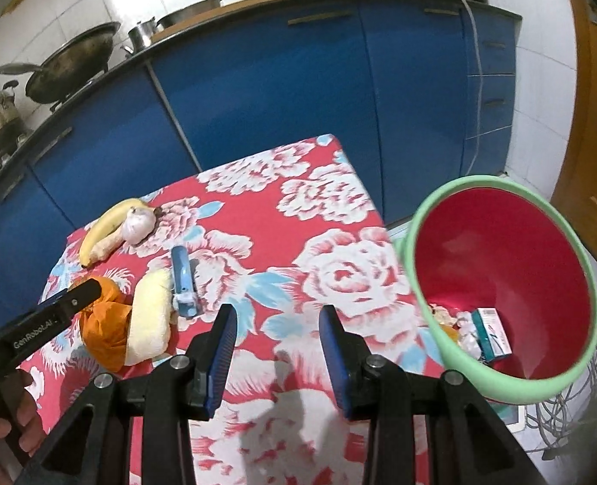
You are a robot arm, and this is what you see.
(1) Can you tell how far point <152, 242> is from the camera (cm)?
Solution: 30.7
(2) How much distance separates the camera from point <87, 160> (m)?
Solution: 0.431
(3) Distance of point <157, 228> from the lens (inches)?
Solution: 12.8
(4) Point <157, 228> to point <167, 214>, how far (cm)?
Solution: 2.8
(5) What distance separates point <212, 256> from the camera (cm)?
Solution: 26.0
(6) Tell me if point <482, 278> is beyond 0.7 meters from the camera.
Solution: no
